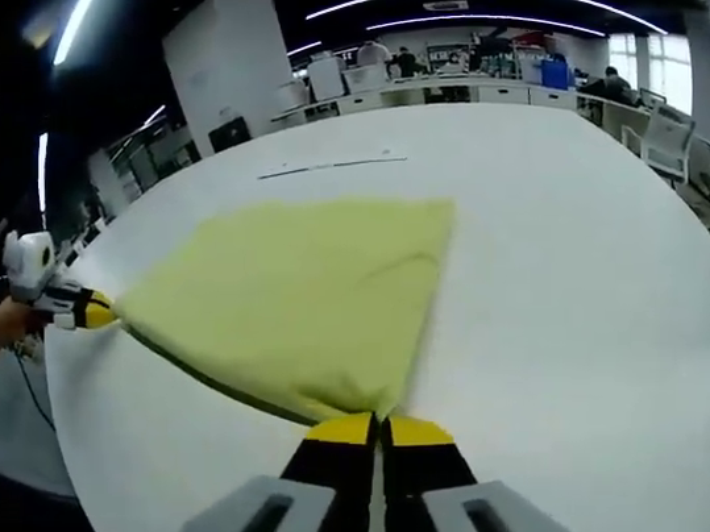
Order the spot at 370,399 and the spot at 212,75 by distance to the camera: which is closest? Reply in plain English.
Between the spot at 370,399 and the spot at 212,75, the one closer to the camera is the spot at 370,399.
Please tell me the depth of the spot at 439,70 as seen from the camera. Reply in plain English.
In camera coordinates, the spot at 439,70 has a depth of 4295 mm.
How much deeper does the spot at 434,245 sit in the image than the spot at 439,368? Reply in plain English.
Relative to the camera, the spot at 434,245 is deeper than the spot at 439,368 by 66 mm.
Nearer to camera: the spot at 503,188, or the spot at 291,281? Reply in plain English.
Weighing the spot at 503,188 against the spot at 291,281 for camera distance, the nearer is the spot at 291,281.
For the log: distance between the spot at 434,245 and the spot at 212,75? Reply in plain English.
The distance separating the spot at 434,245 and the spot at 212,75 is roughly 3199 mm.
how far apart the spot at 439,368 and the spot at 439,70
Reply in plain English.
Between the spot at 439,368 and the spot at 439,70, the distance is 5933 mm.
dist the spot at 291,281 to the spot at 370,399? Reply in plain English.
A straight line from the spot at 291,281 to the spot at 370,399 would be 112 mm long.
